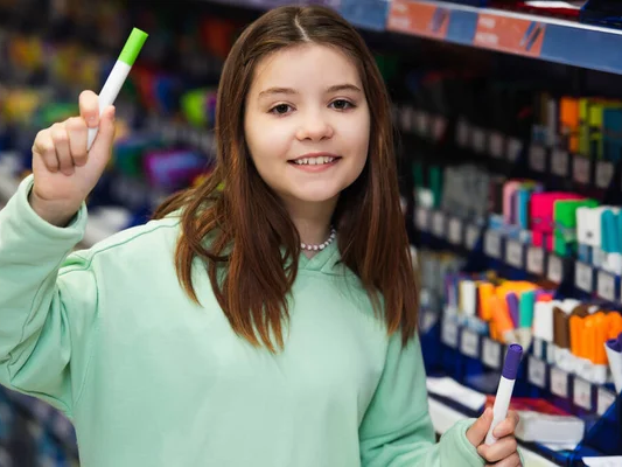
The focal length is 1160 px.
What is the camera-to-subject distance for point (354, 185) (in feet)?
7.02

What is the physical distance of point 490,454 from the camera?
1.82 m

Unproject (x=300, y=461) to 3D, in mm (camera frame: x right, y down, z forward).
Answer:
(-18, 392, 1991)

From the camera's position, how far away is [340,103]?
198cm

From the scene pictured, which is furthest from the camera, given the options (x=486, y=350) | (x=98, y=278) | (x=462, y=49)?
(x=462, y=49)

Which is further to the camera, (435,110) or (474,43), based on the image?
(435,110)

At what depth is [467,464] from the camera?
1865 millimetres

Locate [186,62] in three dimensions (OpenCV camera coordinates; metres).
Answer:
(-0.46, -0.63, 4.26)

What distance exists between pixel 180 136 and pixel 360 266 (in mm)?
2032

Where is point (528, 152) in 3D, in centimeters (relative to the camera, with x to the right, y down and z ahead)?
(49, -18, 262)

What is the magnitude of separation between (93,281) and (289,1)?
1.18m

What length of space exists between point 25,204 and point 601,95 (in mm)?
1548

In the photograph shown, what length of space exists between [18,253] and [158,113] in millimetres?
2586

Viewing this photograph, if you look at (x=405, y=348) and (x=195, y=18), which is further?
(x=195, y=18)

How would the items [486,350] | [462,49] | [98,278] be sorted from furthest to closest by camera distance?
[462,49] > [486,350] > [98,278]

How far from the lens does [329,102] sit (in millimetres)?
1952

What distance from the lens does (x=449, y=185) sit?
8.99 ft

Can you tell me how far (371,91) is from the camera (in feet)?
6.62

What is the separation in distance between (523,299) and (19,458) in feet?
9.25

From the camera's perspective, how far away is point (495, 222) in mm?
2595

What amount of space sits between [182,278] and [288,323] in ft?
0.67

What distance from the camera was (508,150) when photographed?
8.80 ft

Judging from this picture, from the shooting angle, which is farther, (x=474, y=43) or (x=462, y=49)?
(x=462, y=49)
